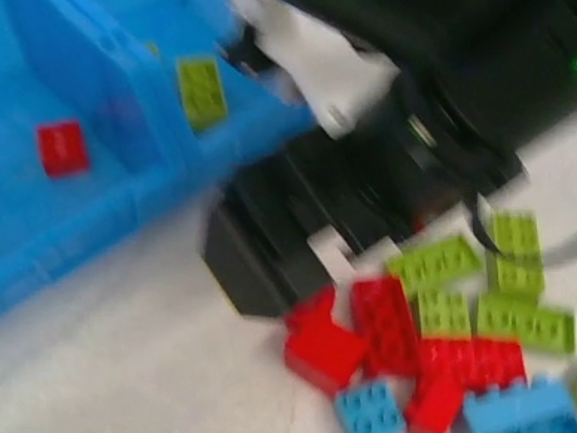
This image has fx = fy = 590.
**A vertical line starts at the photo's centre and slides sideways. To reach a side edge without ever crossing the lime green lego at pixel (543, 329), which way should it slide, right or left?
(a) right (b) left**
b

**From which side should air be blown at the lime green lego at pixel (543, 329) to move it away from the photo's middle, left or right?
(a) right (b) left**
b

